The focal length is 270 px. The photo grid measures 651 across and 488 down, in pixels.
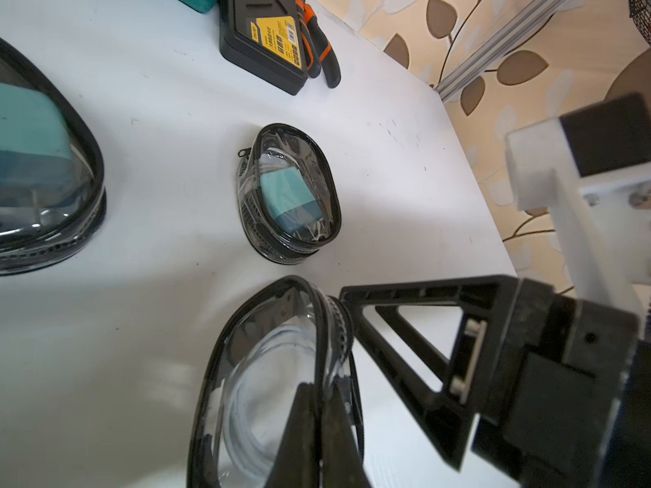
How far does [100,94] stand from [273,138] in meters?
0.112

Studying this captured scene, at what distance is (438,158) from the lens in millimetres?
527

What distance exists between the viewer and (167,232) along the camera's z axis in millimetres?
166

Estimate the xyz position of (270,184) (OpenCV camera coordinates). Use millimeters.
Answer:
(-40, -41, 196)

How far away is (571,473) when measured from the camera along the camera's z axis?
0.094 m

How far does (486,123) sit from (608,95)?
209 millimetres

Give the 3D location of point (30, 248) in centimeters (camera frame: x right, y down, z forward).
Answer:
(-11.8, 0.2, 10.6)

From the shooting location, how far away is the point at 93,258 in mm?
138

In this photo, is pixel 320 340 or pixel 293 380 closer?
pixel 320 340

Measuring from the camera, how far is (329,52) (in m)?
0.354

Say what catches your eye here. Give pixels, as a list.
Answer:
- open pouch (267,380)

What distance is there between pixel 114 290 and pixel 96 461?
71mm

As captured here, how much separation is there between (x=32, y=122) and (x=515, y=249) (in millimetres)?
769

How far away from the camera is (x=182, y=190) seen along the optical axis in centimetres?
18.2

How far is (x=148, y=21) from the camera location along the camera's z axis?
0.214 meters

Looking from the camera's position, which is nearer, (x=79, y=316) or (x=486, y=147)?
(x=79, y=316)

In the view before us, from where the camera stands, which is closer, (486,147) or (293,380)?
(293,380)

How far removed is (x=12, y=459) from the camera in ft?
0.335
